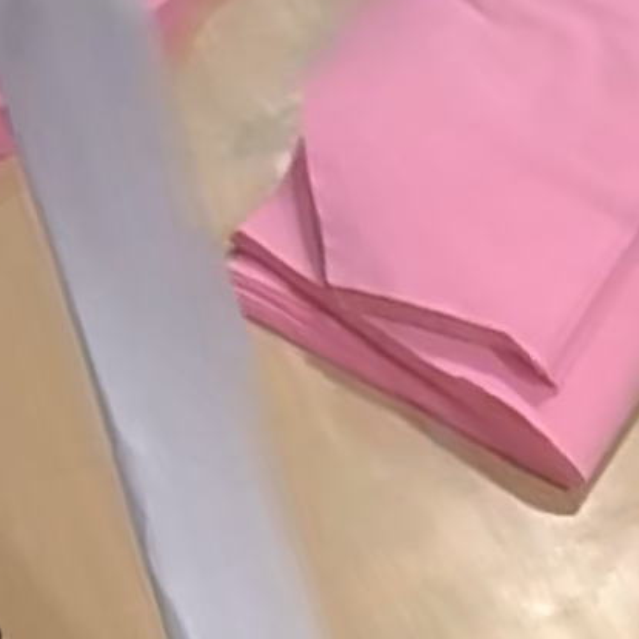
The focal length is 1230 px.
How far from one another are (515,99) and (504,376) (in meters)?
0.19

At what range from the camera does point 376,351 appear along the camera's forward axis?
0.78m

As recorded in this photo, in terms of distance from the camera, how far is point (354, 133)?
2.691 feet

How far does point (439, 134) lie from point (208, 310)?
375 millimetres

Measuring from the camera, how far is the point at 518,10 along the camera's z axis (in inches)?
32.96

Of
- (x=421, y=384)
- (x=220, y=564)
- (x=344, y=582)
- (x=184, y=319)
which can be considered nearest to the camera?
(x=184, y=319)

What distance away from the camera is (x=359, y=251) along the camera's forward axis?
2.549 feet

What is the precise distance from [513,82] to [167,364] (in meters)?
0.42

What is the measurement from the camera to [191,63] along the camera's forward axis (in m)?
0.98

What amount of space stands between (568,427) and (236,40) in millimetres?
434

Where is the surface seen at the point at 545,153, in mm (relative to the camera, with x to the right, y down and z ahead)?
(145, -106, 778)

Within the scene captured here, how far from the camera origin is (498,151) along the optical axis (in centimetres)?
78.5

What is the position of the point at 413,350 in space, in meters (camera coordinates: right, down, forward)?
(0.058, 0.019, 0.759)

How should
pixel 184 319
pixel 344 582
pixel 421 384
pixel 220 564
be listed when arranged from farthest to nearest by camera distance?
pixel 421 384 → pixel 344 582 → pixel 220 564 → pixel 184 319

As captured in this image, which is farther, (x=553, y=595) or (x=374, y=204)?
(x=374, y=204)

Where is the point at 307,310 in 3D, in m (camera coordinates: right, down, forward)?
(-0.008, -0.006, 0.806)

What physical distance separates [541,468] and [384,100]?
0.27 metres

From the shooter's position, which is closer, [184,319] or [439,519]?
[184,319]

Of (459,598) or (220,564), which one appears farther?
(459,598)

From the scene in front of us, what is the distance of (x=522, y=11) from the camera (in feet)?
2.74

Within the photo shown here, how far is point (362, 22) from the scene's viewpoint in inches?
34.04

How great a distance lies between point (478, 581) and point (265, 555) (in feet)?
0.73

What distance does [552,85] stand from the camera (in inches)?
31.65
